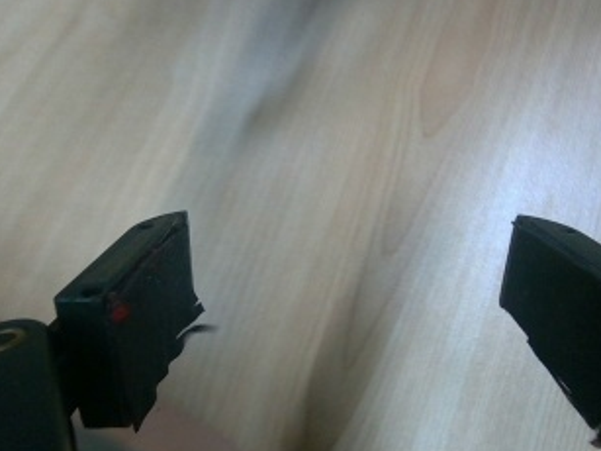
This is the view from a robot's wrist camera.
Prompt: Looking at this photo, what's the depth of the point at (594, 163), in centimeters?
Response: Roughly 18.6 cm.

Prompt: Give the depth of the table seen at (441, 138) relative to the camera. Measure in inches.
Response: The table seen at (441, 138) sits about 7.7 in away.

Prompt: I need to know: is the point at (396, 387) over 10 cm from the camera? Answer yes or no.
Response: yes

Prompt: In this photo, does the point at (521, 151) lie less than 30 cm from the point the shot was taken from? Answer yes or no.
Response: yes

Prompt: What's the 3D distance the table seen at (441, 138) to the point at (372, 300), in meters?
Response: About 0.081 m.

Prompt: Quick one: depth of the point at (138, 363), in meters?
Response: It's roughly 0.074 m from the lens.

